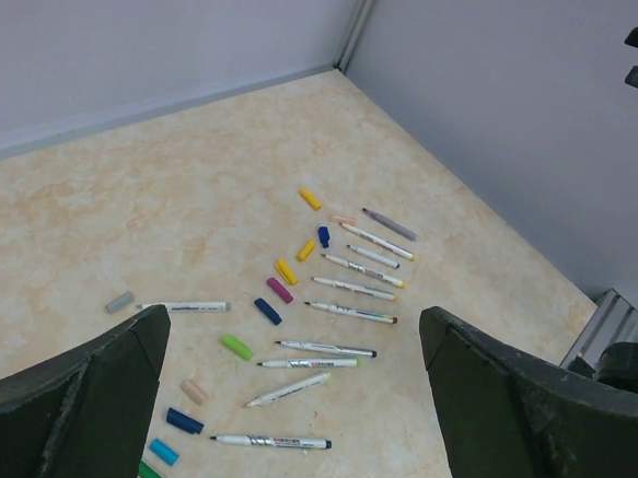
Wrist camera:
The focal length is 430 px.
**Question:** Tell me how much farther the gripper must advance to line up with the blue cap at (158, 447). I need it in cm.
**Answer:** 5.0 centimetres

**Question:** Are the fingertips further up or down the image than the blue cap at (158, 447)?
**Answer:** Up

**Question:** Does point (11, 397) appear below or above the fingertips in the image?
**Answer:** Below

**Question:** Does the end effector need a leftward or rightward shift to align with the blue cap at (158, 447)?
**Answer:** Left

